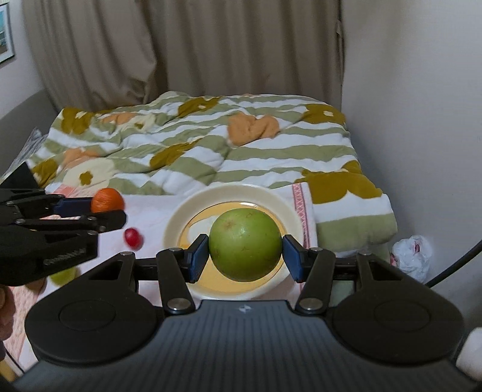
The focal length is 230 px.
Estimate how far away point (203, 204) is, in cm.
37.2
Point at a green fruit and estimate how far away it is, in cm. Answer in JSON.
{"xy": [245, 238], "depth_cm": 12.6}
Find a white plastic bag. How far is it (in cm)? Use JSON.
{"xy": [412, 253], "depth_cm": 52.1}
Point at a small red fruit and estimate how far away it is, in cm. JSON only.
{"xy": [133, 237], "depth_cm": 32.6}
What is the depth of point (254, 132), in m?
0.889
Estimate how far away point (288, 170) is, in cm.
68.9
